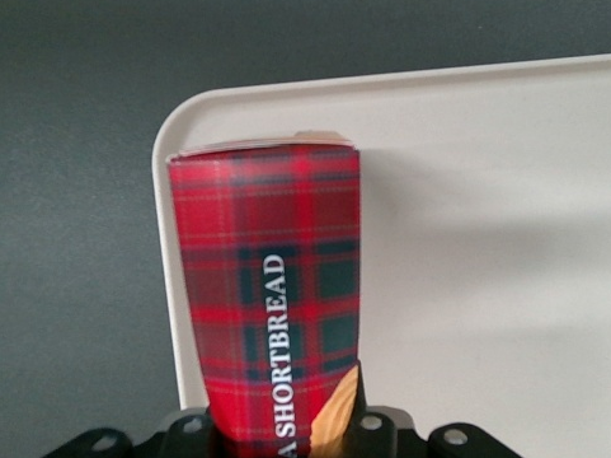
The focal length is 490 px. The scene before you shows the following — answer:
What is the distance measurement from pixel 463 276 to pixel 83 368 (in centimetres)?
19.2

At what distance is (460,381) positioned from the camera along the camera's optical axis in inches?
9.59

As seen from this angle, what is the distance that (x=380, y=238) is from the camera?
24.0cm

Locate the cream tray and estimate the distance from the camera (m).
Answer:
[551,291], 0.240 m

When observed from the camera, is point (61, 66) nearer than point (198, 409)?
No

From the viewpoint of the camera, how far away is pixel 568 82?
233 millimetres

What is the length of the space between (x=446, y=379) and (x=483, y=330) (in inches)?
1.21

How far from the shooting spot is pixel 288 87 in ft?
0.758

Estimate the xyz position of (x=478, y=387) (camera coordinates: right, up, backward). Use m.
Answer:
(0.087, -0.079, -0.244)

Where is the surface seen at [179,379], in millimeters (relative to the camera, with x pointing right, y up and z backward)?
(-60, -72, -240)

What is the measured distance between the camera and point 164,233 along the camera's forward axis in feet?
0.782

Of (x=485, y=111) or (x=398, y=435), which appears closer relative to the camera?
(x=398, y=435)

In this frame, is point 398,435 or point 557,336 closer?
point 398,435

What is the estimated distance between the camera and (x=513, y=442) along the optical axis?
0.245m

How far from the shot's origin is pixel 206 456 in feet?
0.347

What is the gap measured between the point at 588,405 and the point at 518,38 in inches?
7.34

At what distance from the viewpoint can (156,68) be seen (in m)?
0.237

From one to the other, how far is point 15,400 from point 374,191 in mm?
203
